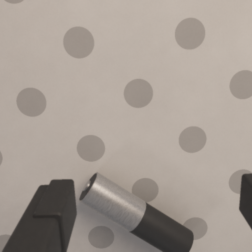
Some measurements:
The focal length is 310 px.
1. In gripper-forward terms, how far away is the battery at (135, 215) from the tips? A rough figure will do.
4 centimeters.
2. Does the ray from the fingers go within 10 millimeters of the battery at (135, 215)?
no
